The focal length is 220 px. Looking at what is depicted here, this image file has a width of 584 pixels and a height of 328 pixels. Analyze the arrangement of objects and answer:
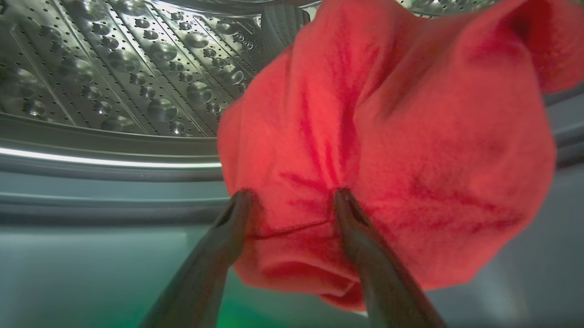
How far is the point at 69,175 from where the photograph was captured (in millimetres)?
102

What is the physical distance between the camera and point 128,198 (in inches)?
4.17

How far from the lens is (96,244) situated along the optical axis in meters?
0.096

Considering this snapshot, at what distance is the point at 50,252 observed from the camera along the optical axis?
0.088 m

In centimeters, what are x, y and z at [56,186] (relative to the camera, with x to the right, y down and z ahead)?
(-11.0, 0.4, 9.8)

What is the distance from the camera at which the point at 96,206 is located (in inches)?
3.95

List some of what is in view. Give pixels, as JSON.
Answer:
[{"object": "red garment", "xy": [410, 136]}, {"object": "washing machine drum", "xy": [113, 68]}]

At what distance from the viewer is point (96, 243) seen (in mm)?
96

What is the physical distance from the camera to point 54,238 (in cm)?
9.0

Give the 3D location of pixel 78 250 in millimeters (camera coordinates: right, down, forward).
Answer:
(-93, 32, 93)

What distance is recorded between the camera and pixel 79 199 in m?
0.097
